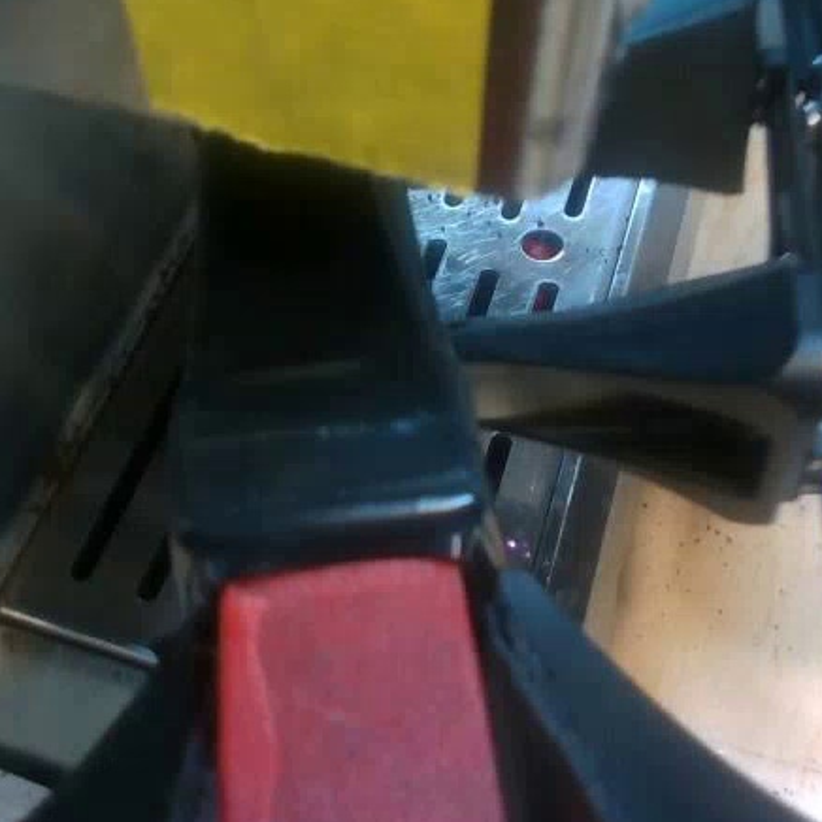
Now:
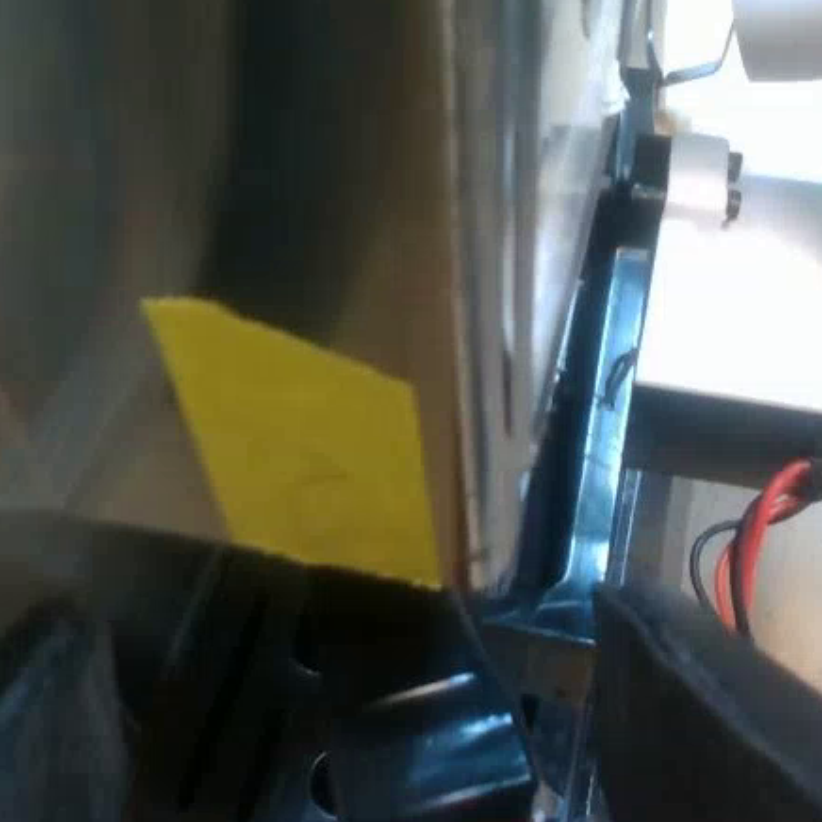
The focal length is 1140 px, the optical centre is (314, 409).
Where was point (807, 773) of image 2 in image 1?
on the gripper
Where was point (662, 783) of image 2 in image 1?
on the gripper
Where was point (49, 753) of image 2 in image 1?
on the gripper
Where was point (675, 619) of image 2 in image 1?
on the gripper
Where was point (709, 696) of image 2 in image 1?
on the gripper
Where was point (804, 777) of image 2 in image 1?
on the gripper
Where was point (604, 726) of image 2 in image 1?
on the gripper
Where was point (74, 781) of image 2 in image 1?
on the gripper
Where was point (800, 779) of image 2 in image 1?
on the gripper
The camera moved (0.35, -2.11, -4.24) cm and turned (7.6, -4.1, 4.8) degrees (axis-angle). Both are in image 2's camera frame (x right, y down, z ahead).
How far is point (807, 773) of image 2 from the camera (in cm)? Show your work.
Same point in image 1: it moves with the camera, so can't triangulate
Depth ≈ 7.8 cm
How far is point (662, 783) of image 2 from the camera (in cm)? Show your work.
Same point in image 1: it moves with the camera, so can't triangulate
Depth ≈ 9.9 cm
